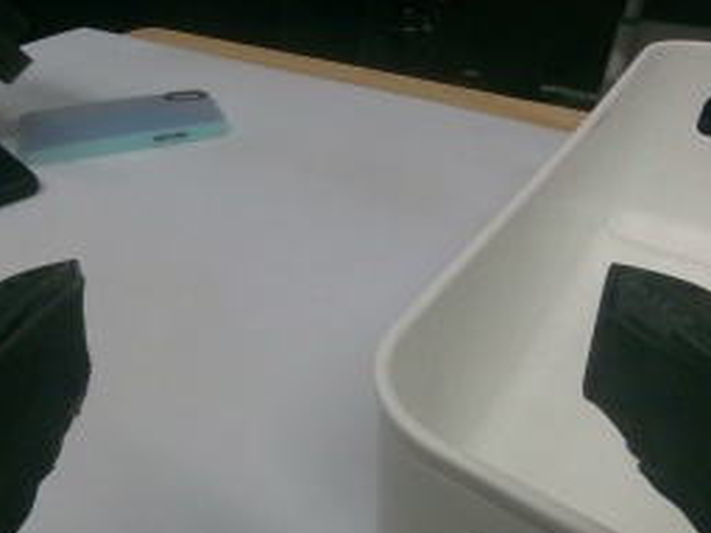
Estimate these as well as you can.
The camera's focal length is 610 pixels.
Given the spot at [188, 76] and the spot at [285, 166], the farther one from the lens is the spot at [188, 76].
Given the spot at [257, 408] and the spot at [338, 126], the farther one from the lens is the spot at [338, 126].
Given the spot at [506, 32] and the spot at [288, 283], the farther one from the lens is the spot at [506, 32].
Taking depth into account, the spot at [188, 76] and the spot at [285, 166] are 19.6 cm apart.
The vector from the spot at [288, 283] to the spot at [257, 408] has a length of 7.8 cm.
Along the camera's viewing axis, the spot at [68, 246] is 30.7 cm out.
